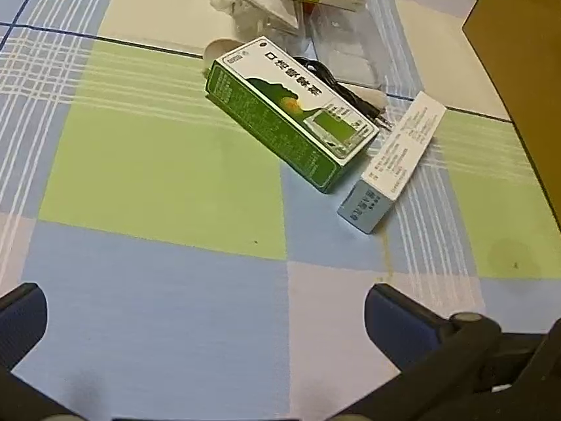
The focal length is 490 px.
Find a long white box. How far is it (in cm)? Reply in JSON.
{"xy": [393, 163], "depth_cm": 29.7}
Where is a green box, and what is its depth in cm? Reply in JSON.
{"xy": [292, 110], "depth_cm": 31.7}
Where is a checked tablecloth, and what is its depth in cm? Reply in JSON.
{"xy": [151, 173], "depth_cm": 30.5}
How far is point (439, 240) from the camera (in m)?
0.314
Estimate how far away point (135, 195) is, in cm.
29.2
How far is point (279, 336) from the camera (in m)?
0.252
